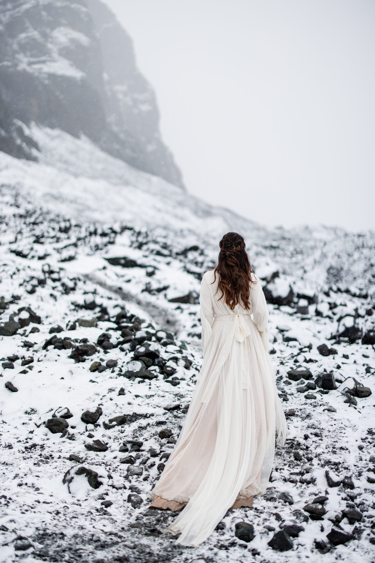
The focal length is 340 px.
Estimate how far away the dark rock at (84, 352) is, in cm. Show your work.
Edge pixels: (75, 361), (95, 345)
Physical size ~ 33.9 cm
Size in the image = sqrt((95 - 75)**2 + (361 - 345)**2) = 26 px
Depth = focal length * physical size / size in the image = 340 * 33.9 / 26 = 443.3 cm
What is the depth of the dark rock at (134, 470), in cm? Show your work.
Edge pixels: (126, 470), (143, 470)
Physical size ~ 13.3 cm
Size in the image = 143 - 126 = 17 px
Depth = focal length * physical size / size in the image = 340 * 13.3 / 17 = 266.0 cm
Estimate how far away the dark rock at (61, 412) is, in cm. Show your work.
Edge pixels: (52, 414), (72, 416)
Physical size ~ 20.5 cm
Size in the image = sqrt((72 - 52)**2 + (416 - 414)**2) = 20 px
Depth = focal length * physical size / size in the image = 340 * 20.5 / 20 = 348.5 cm
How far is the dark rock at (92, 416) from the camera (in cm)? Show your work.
Edge pixels: (81, 414), (101, 414)
Physical size ~ 19.8 cm
Size in the image = 101 - 81 = 20 px
Depth = focal length * physical size / size in the image = 340 * 19.8 / 20 = 336.6 cm
